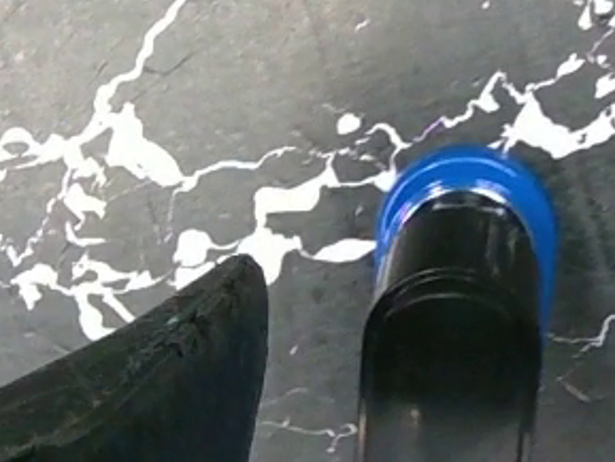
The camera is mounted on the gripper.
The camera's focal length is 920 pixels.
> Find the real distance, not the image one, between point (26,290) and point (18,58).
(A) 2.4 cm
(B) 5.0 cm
B
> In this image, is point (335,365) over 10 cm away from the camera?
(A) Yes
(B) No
A
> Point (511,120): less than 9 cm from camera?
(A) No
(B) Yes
A
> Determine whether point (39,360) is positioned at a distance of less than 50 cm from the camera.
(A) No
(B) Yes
B
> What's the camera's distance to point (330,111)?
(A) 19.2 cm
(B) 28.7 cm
A
